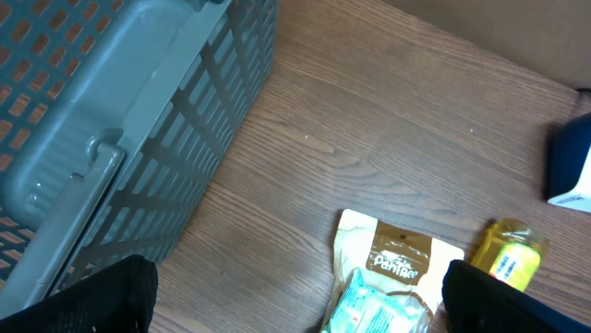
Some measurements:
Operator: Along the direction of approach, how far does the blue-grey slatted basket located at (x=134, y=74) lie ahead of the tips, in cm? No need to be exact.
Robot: Approximately 36cm.
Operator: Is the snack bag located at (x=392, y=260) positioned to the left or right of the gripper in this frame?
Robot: I'd say right.
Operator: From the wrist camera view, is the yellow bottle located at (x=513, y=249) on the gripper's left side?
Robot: Nope.
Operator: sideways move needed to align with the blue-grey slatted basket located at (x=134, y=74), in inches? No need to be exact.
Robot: About 9in left.
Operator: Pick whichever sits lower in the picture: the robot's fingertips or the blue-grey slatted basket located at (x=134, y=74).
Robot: In the picture, the robot's fingertips appear lower than the blue-grey slatted basket located at (x=134, y=74).
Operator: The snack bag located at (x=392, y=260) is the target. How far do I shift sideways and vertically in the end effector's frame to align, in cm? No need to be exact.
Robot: You'd move 11cm right and 18cm down.
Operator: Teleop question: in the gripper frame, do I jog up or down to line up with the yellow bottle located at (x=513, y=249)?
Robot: You'd move down.
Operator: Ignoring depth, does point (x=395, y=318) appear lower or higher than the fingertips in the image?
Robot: Point (x=395, y=318) is lower in the image.
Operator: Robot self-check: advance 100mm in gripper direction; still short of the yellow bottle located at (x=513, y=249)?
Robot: Yep.
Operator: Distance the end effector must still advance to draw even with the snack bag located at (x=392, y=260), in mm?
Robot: It's 197mm.
